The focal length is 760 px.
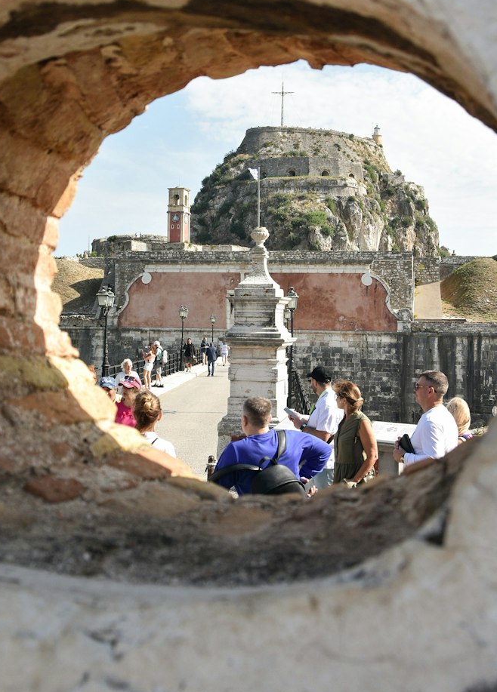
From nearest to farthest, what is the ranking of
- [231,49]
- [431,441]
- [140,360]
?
1. [231,49]
2. [431,441]
3. [140,360]

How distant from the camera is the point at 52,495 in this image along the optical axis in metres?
1.75

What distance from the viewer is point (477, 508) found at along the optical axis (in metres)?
1.05

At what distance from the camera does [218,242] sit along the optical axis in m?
45.3

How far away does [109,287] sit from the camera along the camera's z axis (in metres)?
26.4

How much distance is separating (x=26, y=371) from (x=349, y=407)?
115 inches

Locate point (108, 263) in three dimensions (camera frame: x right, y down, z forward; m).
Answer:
(-4.94, -2.90, 26.45)

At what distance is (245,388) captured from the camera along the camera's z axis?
1160 cm

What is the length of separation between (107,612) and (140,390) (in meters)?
3.35

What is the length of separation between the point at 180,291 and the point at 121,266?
2.28 metres

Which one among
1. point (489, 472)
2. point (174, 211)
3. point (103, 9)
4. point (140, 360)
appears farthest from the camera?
point (174, 211)

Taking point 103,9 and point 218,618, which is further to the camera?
point 103,9

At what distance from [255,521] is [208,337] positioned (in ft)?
79.0

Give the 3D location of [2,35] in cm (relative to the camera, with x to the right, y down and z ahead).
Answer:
(-47, -59, 140)

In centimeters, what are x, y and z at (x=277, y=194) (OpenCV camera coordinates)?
(171, -893, 4404)

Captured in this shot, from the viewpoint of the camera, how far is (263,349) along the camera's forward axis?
11556mm

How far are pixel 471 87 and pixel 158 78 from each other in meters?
0.93

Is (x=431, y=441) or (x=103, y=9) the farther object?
(x=431, y=441)

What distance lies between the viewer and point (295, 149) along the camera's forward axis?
48.8 meters

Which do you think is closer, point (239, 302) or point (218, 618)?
point (218, 618)

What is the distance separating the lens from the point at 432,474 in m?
1.57

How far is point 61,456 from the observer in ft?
6.33

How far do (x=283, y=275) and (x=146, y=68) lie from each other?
24224 millimetres
